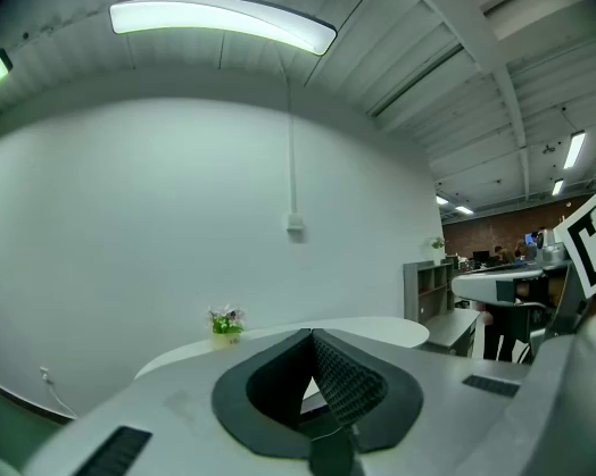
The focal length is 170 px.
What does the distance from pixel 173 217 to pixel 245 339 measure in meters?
0.693

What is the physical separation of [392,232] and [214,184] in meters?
1.349

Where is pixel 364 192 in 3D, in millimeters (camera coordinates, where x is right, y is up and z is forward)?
(513, 357, 1259)

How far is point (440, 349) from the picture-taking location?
84.1 cm

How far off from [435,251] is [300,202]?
1.496m

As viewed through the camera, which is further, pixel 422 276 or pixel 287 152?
pixel 422 276

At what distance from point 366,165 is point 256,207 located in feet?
3.264

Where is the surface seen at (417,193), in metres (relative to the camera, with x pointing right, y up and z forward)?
(1.281, 0.491, 1.589)

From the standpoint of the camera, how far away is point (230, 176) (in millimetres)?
906

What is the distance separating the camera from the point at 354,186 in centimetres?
122.6

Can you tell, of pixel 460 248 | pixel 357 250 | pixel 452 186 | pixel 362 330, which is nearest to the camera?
pixel 362 330

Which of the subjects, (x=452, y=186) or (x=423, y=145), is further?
(x=452, y=186)

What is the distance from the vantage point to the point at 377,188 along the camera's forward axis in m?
1.327

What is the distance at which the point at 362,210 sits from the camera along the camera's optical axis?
121.9cm

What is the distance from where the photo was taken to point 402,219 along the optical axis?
1401 millimetres

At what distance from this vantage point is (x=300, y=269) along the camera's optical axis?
975 millimetres

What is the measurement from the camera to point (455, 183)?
113.85 inches

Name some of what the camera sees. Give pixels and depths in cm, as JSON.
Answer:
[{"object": "table", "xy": [383, 326], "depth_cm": 73.1}]
